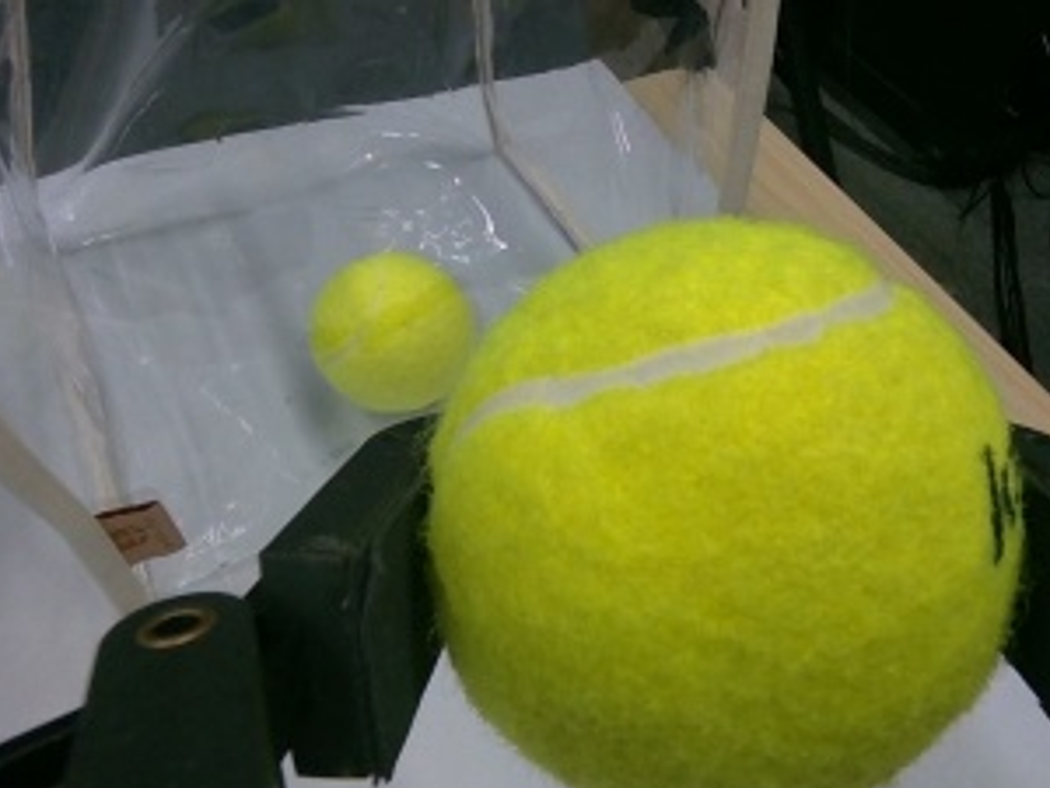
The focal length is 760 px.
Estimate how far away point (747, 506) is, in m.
0.065
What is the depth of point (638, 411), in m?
0.068
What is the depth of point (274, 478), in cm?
31.3
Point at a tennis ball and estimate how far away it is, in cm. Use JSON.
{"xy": [729, 534], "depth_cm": 6.5}
